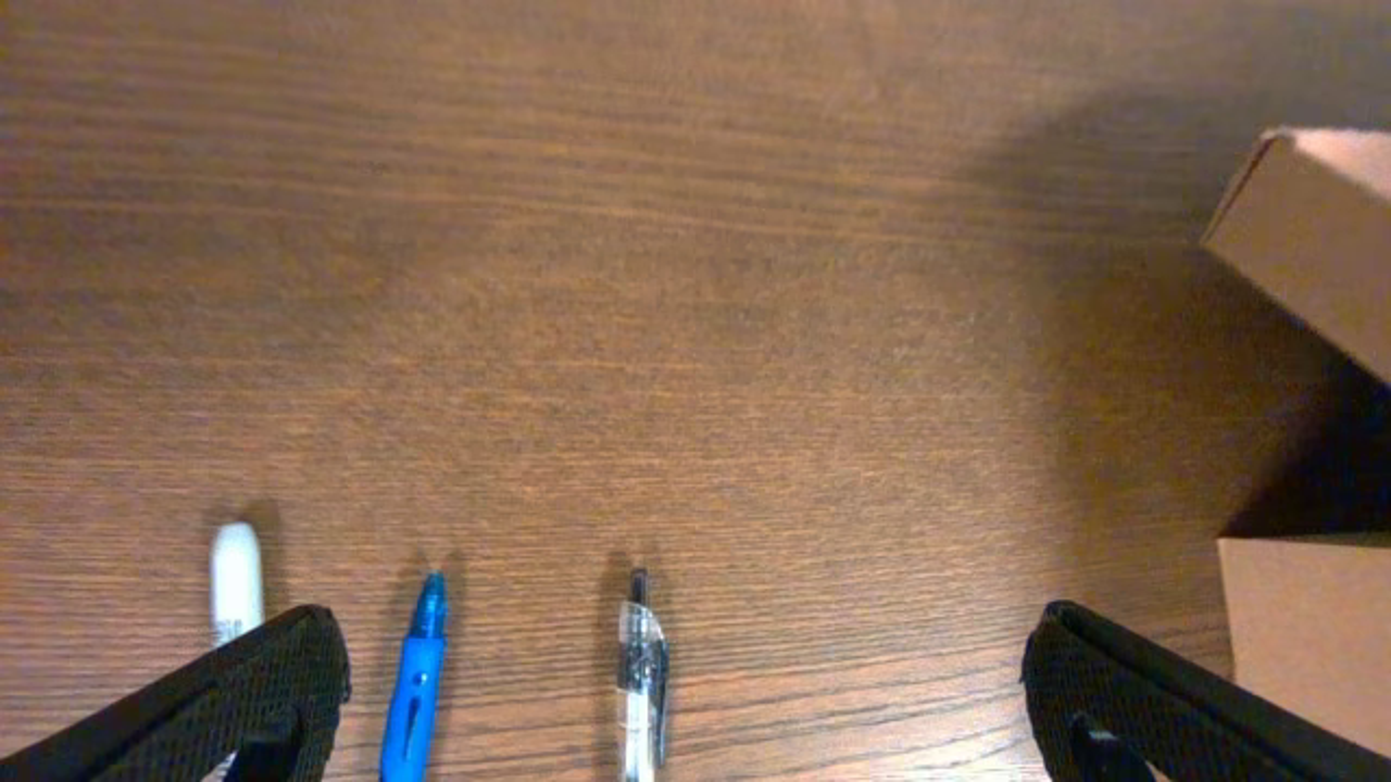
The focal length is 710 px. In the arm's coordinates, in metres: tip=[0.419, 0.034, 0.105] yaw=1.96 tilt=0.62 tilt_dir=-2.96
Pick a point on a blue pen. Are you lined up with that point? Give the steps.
Blue pen: pixel (422, 650)
Spot straight below the gripper: (636, 565)
Gap right in the image: about -0.056 m
Gap up in the image: about -0.021 m
Image right, in the arm's axes = (cos(yaw), sin(yaw)) = (cos(1.96), sin(1.96)) = (-0.379, 0.925)
Image up, in the arm's axes = (-sin(yaw), cos(yaw)) = (-0.925, -0.379)
Move = gap right * image right + gap up * image up = -0.056 * (-0.379, 0.925) + (-0.021) * (-0.925, -0.379) = (0.041, -0.044) m
Goal = tip + move = (0.419, 0.034) + (0.041, -0.044) = (0.460, -0.010) m
Length of the move = sqrt(0.041^2 + (-0.044)^2) = 0.060 m
Lined up (within 0.02 m)? 0.060 >= 0.02, so no
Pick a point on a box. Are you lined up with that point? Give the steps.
Box: pixel (1300, 224)
Spot straight below the gripper: (636, 565)
Gap right in the image: about 0.196 m
Gap up in the image: about 0.102 m
Image right, in the arm's axes = (cos(yaw), sin(yaw)) = (cos(1.96), sin(1.96)) = (-0.379, 0.925)
Image up, in the arm's axes = (-sin(yaw), cos(yaw)) = (-0.925, -0.379)
Move = gap right * image right + gap up * image up = 0.196 * (-0.379, 0.925) + 0.102 * (-0.925, -0.379) = (-0.169, 0.143) m
Goal = tip + move = (0.419, 0.034) + (-0.169, 0.143) = (0.250, 0.177) m
Length of the move = sqrt((-0.169)^2 + 0.143^2) = 0.221 m
Lined up (within 0.02 m)? 0.221 >= 0.02, so no
